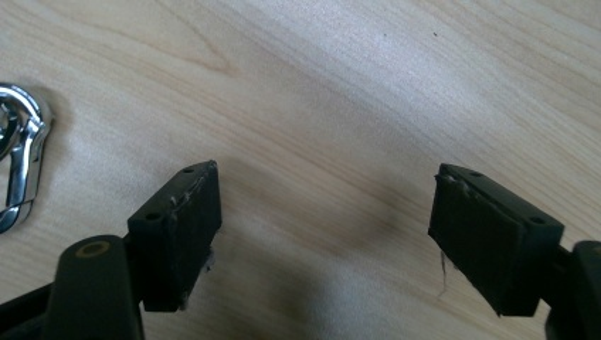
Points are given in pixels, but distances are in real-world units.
Question: Distance between point (536, 213) and point (433, 30) please
Reply in plain English.
Answer: Straight line: 0.07 metres.

Question: Distance from point (478, 264) to point (258, 275)? Reply in plain English.
Answer: Best guess: 0.07 metres.

Question: How far does point (536, 213) lie from the point of view of this shot? Reply in plain English.
Answer: That's 0.06 metres.

Question: So how far away from us is point (298, 58) in this picture? Reply in plain English.
Answer: It's 0.10 metres away.

Question: Depth of point (506, 89) minus depth of point (478, 264)? Reply in plain English.
Answer: Approximately 0.04 metres.

Question: Need depth of point (244, 313) from the camera. Reply in plain English.
Answer: Close to 0.11 metres.

Question: Can you tell how far point (433, 30) is from the camera? Reply in plain English.
Answer: 0.11 metres from the camera.

Question: please estimate depth for point (258, 275)
Reply in plain English.
Answer: Looks like 0.11 metres.

